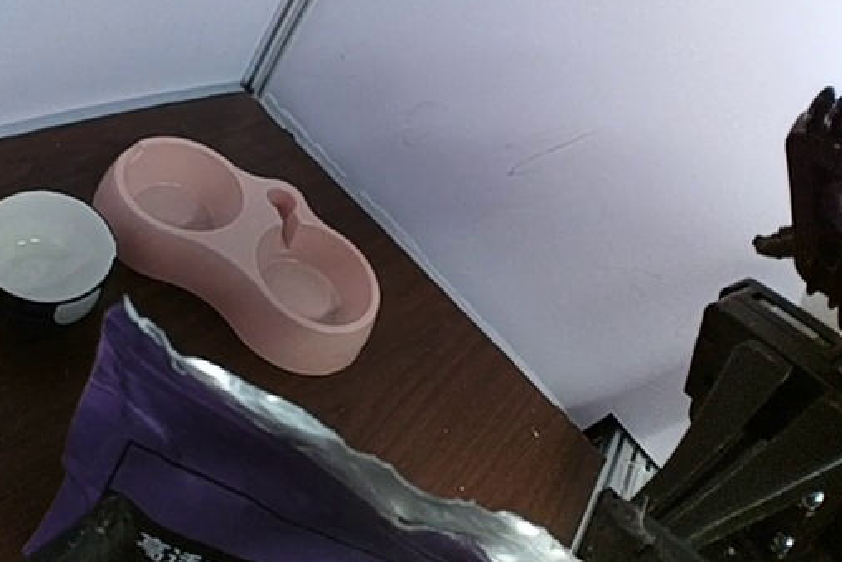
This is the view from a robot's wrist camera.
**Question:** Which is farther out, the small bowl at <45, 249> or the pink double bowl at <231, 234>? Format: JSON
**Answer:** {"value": "pink double bowl"}

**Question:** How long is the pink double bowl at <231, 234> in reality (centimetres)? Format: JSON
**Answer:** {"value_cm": 28.5}

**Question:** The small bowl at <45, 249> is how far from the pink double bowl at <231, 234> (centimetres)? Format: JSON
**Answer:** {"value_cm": 16.8}

